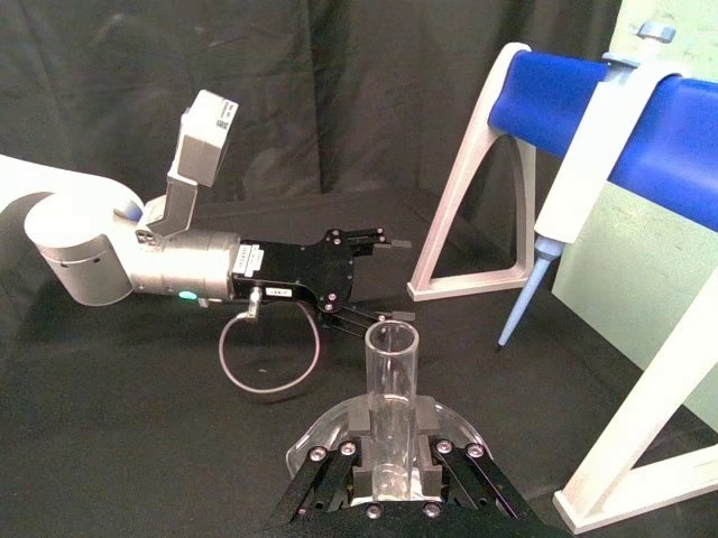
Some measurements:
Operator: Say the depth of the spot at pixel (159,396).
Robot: about 39.0 cm
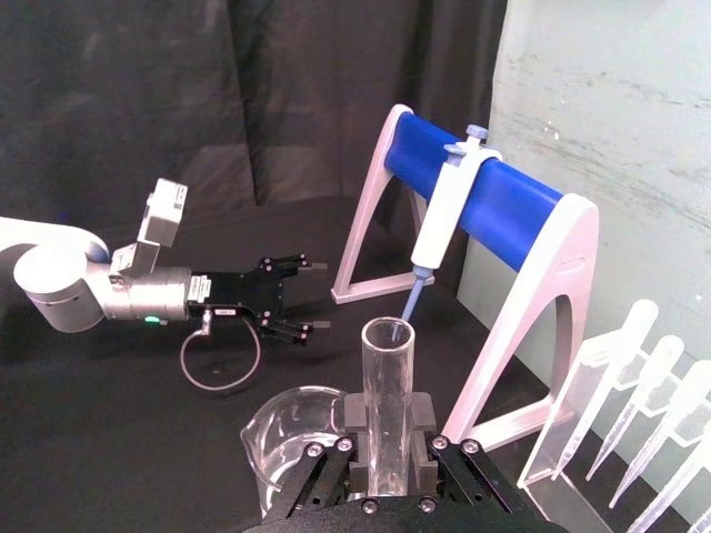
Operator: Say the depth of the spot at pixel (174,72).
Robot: about 70.1 cm
